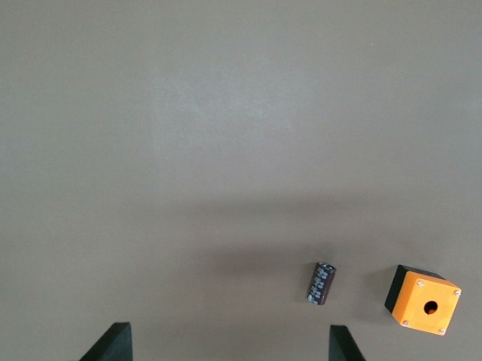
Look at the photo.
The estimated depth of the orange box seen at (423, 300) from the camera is 49.6 cm.
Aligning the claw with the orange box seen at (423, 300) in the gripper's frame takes 26.2 cm right and 11.1 cm down.
